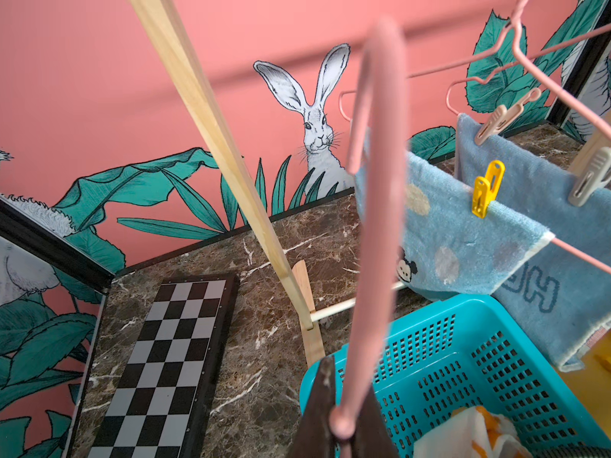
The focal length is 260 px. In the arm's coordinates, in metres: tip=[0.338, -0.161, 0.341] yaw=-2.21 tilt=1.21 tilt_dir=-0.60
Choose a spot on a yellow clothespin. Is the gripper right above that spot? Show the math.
Yellow clothespin: pixel (486, 189)
Where the gripper would land: (362, 440)
Offset right in the picture ≈ 0.120 m
Offset up in the picture ≈ 0.135 m
Picture right, in the arm's axes = (cos(yaw), sin(yaw)) = (cos(-2.21), sin(-2.21)) = (-0.597, -0.803)
Picture up, in the arm's axes = (-sin(yaw), cos(yaw)) = (0.803, -0.597)
Move = offset right × picture right + offset up × picture up = 0.120 × (-0.597, -0.803) + 0.135 × (0.803, -0.597) = (0.037, -0.177) m
Target = tip + move = (0.338, -0.161) + (0.037, -0.177) = (0.375, -0.338) m
Distance to move = √(0.037² + (-0.177)²) = 0.181 m
Lined up (within 0.02 m)? 0.181 ≥ 0.02, so no
